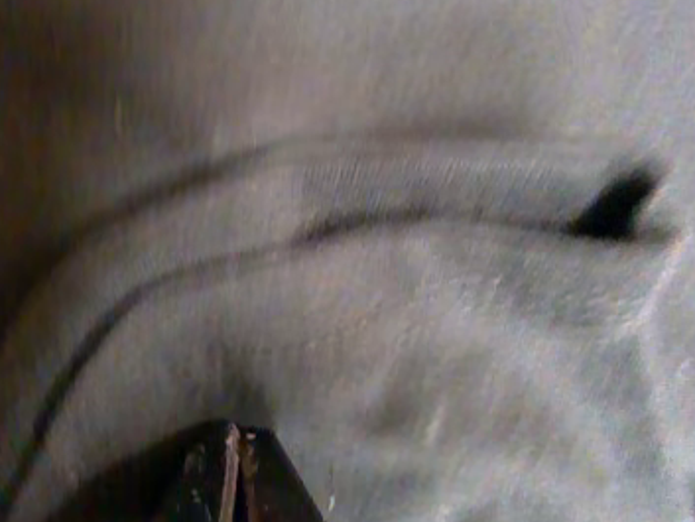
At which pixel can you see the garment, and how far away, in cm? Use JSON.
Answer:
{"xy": [438, 347], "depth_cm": 11.2}

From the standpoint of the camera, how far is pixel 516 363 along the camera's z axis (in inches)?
4.73

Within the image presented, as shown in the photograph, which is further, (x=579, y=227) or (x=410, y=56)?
(x=579, y=227)

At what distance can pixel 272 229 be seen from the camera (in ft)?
0.307

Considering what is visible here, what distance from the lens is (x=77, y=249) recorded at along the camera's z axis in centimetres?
8.3

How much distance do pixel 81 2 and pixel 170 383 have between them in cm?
5.5

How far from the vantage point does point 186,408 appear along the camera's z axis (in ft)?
0.316

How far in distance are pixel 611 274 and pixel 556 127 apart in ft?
0.099

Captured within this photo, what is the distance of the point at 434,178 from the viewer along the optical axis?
0.333ft

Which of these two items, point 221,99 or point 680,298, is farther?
point 680,298

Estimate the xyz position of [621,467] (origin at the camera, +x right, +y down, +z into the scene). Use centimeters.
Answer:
(5.4, 4.1, 14.0)

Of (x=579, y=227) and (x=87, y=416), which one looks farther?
(x=579, y=227)

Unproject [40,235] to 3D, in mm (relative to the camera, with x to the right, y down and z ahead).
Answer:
(-41, -3, 81)

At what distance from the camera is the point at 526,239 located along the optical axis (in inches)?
4.42

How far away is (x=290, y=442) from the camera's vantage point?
0.349 ft

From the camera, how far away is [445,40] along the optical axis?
95 millimetres

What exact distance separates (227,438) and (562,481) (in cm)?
7.6

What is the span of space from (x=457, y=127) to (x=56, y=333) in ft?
0.218
